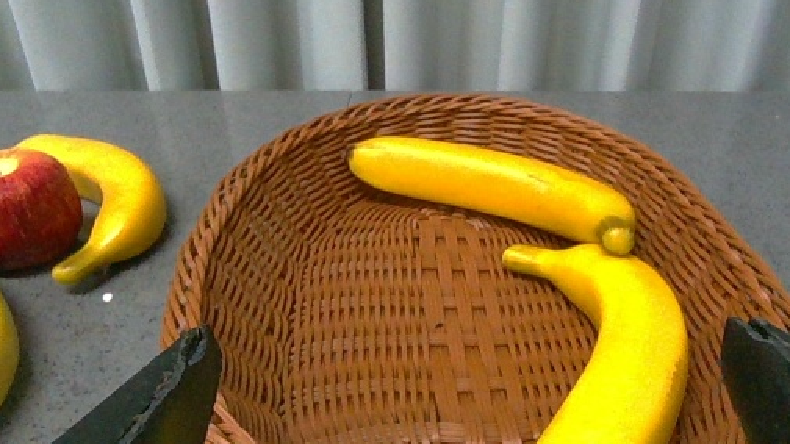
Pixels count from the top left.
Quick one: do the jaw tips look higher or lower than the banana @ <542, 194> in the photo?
Lower.
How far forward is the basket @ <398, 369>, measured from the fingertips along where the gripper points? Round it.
14cm.
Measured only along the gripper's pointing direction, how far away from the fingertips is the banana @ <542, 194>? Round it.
24cm.
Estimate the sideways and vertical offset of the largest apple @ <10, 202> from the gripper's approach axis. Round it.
Left 23cm and down 10cm.
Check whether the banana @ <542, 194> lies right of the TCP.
Yes.
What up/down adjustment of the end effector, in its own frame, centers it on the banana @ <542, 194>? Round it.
Down 11cm.
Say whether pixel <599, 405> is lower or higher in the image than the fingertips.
Lower.
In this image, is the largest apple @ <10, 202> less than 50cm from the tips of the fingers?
Yes.
